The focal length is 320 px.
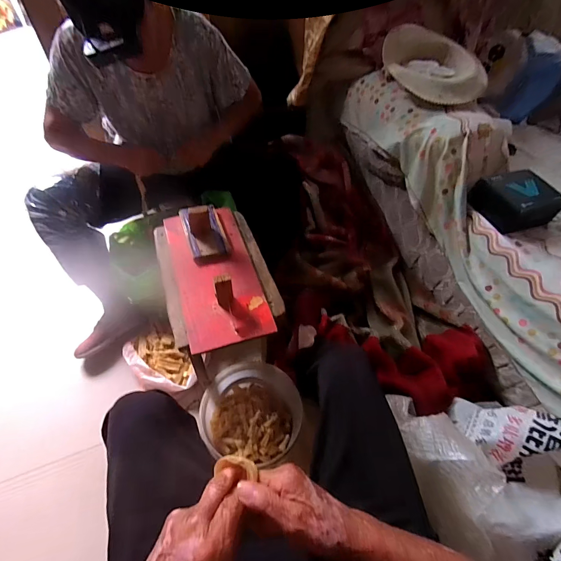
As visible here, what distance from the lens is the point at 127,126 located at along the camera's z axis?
36.46 inches

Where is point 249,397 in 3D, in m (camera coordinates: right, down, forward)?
(-0.085, 0.319, 0.886)

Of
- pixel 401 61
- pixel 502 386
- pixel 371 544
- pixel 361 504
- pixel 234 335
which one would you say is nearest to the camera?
pixel 371 544

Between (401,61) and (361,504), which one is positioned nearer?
(361,504)

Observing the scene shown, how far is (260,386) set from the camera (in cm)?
91.5

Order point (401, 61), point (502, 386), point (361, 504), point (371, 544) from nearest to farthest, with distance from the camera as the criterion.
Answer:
1. point (371, 544)
2. point (361, 504)
3. point (502, 386)
4. point (401, 61)

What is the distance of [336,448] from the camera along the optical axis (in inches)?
20.58

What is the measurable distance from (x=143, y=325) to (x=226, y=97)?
753mm

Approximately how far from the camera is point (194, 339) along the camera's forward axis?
2.032 ft

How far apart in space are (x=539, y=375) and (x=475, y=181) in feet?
1.779

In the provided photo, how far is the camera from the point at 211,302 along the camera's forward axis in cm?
66.1

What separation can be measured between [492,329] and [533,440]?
14.37 inches

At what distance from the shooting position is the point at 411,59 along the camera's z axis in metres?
1.032

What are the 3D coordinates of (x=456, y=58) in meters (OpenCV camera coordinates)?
(0.547, -0.691, 1.007)

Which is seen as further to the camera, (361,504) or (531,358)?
(531,358)

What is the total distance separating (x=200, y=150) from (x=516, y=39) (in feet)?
4.107

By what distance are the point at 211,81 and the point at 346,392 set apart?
2.912 ft

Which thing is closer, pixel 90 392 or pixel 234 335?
pixel 234 335

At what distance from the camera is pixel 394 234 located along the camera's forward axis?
4.166 ft

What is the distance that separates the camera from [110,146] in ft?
3.223

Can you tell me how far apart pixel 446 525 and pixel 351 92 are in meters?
1.289

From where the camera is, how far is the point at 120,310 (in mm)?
1054

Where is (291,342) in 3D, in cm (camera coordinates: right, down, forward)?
(3.3, 19.2, 100.2)
